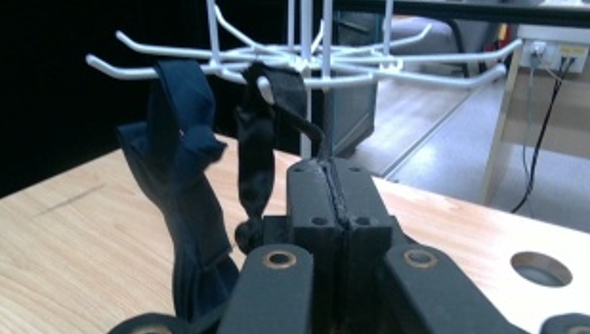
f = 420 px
Pixel column 505, row 235 is farther from the camera than pixel column 380, row 237 by 34 cm.
When pixel column 443, row 144 and pixel column 560, row 71 are compared by camera distance, the farther is pixel column 443, row 144.
From pixel column 516, row 75 to pixel column 443, row 144 it is 94 cm.
The camera sees pixel column 518, row 83 at a depth of 133 cm.
In camera coordinates, pixel column 571, row 119 has a depth of 130 cm.
Relative to the camera, pixel column 516, row 75 sits at a depth of 133 cm.
The 3D distance between pixel column 518, row 83 and pixel column 560, row 71 comes to 12 cm.
